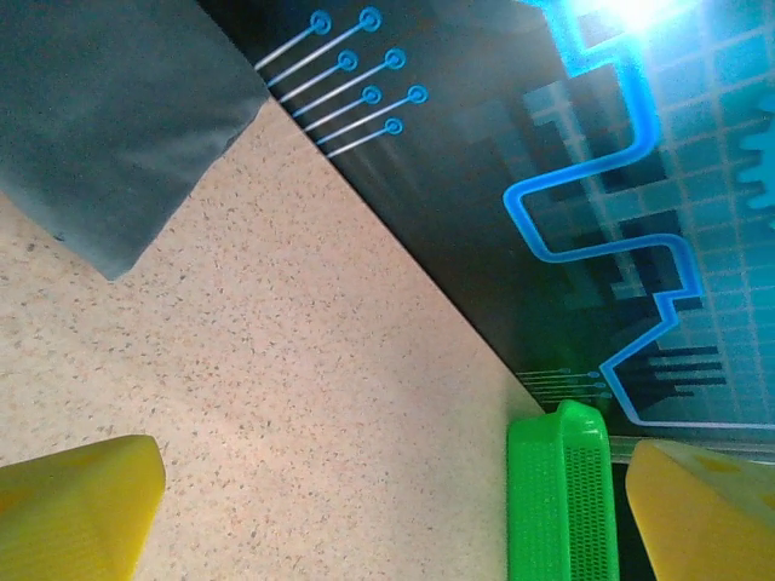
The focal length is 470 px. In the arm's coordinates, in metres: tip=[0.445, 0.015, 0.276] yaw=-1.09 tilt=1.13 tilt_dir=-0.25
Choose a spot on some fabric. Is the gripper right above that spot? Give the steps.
Fabric: at (127, 93)
Where the gripper would land: left of the image
Error right in the image ≈ 0.023 m
Error up in the image ≈ 0.206 m
Image right, in the arm's axes = (cos(yaw), sin(yaw)) = (cos(-1.09), sin(-1.09)) = (0.462, -0.887)
Image up, in the arm's axes = (-sin(yaw), cos(yaw)) = (0.887, 0.462)
Move = error right × image right + error up × image up = 0.023 × (0.462, -0.887) + 0.206 × (0.887, 0.462) = (0.193, 0.075) m
Target = tip + move = (0.445, 0.015) + (0.193, 0.075) = (0.638, 0.090) m
Length of the move = √(0.193² + 0.075²) = 0.207 m
Lined up (within 0.02 m)? 0.207 ≥ 0.02, so no
